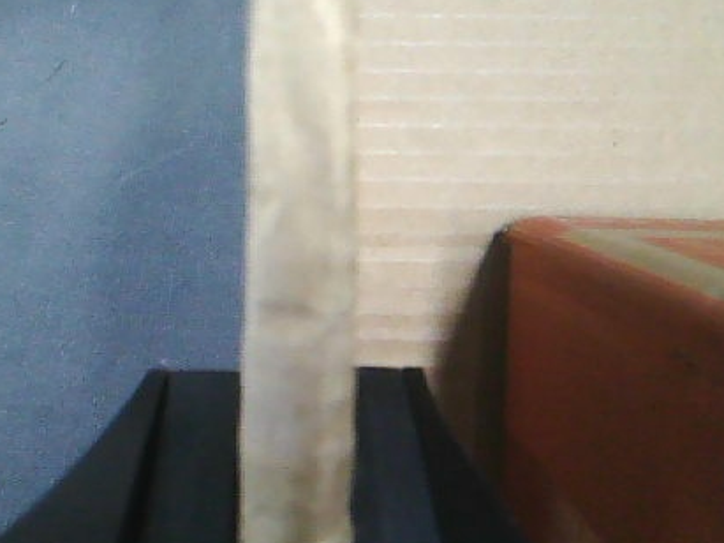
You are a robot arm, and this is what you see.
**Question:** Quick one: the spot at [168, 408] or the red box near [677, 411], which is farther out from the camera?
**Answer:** the red box near [677, 411]

